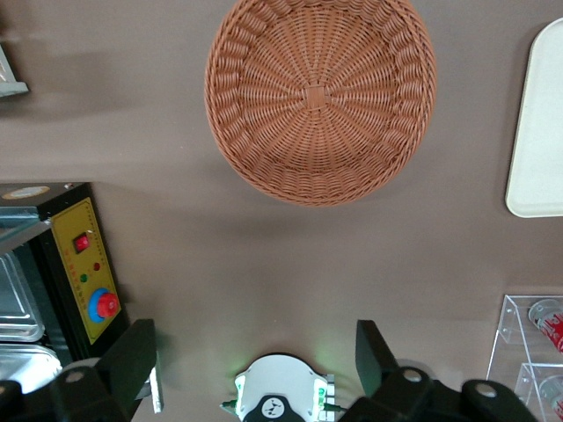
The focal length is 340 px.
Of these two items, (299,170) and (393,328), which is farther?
(393,328)

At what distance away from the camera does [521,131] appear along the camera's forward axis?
1.556 ft

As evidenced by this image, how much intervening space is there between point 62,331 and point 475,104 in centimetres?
69.2

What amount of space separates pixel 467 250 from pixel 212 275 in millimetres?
438

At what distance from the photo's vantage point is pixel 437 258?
22.22 inches

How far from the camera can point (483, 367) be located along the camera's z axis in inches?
25.26

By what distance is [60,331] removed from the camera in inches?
20.52

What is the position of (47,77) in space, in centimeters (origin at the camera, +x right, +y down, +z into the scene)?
(-35.8, -20.9, 51.3)

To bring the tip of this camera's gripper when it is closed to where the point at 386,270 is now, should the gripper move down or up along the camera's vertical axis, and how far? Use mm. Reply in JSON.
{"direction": "down", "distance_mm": 41}

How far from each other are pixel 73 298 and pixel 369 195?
0.48 m

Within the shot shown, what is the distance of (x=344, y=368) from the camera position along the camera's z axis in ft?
2.23

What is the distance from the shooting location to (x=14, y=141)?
55.8cm

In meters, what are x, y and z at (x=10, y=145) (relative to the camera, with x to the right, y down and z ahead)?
(-0.453, -0.116, 0.561)

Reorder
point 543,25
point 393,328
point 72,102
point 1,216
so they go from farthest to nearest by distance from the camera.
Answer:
1. point 393,328
2. point 72,102
3. point 1,216
4. point 543,25

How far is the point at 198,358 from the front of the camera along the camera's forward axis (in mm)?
705

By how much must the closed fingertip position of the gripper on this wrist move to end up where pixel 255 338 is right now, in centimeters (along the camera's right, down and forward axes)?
(-4.4, 18.8, 50.6)

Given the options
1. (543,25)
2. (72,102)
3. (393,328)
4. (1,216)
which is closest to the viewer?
(543,25)

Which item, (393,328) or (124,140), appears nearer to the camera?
(124,140)

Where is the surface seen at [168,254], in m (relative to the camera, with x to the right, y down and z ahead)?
(-0.208, 0.070, 0.614)

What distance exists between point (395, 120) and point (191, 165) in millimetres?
315

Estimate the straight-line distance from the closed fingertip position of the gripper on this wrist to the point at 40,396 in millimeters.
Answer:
87

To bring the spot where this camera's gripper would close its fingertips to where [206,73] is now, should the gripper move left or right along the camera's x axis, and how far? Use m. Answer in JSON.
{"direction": "left", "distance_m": 0.087}

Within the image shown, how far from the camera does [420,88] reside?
42.1cm

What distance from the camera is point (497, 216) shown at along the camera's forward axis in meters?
0.53

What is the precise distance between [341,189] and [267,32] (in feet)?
0.77

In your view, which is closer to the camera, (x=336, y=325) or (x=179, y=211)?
(x=179, y=211)

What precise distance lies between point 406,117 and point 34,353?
68.5 cm
